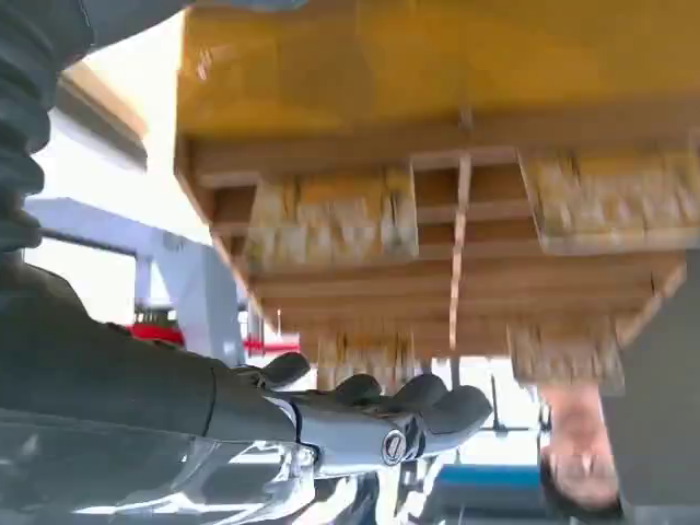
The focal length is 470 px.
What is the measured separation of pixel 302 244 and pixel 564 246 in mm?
78

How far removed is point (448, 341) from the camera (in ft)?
0.877

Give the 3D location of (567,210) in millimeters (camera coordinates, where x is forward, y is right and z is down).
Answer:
(138, 64, -15)

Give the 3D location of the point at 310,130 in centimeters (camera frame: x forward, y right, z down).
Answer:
(16.5, -1.4, -4.6)

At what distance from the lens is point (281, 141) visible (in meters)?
0.167

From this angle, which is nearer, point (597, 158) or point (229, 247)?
point (597, 158)

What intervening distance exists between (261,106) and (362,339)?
15.0 cm

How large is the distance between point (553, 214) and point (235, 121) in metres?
0.111

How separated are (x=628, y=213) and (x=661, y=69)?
0.053 m

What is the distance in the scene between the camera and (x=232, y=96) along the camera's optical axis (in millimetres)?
169

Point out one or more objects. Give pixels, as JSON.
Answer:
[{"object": "rack", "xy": [467, 164]}]

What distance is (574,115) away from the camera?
15.1 centimetres

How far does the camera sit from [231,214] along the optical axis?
18.7 cm

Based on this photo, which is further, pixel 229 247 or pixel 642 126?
pixel 229 247

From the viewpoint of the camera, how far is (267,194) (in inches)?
6.41

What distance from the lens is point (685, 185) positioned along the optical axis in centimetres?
13.5

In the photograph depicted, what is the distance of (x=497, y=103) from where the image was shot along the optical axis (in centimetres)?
15.5
